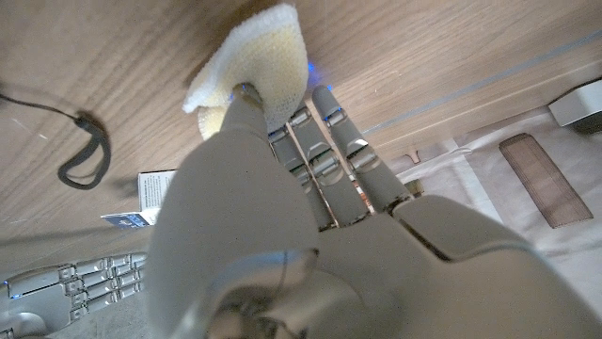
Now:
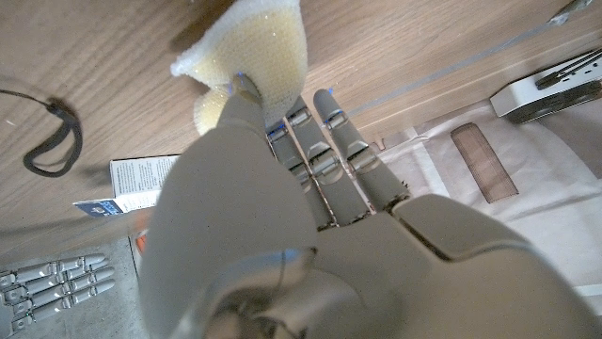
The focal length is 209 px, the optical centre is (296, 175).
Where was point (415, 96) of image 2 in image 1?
[460, 104]
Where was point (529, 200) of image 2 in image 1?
out of view
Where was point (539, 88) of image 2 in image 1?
out of view
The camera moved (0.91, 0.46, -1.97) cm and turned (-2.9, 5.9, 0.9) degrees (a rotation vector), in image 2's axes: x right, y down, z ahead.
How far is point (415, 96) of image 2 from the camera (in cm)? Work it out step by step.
Match in image 1: (460, 104)
Lens distortion: small, but non-square pixels can throw off triangulation
Depth by eye: about 32.0 cm
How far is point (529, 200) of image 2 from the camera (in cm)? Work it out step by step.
Match in image 1: out of view, so can't triangulate
Depth by eye: about 40.3 cm
